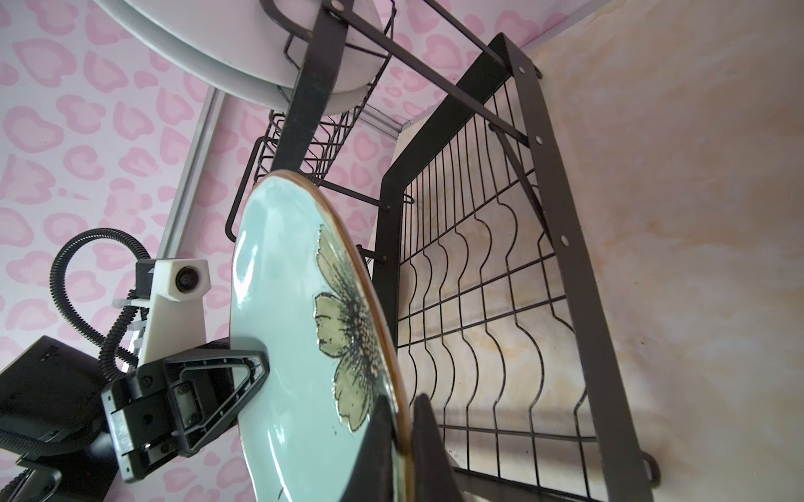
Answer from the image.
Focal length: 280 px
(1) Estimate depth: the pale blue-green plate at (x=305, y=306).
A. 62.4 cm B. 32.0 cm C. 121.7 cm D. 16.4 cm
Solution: D. 16.4 cm
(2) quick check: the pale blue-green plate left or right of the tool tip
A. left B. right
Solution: A. left
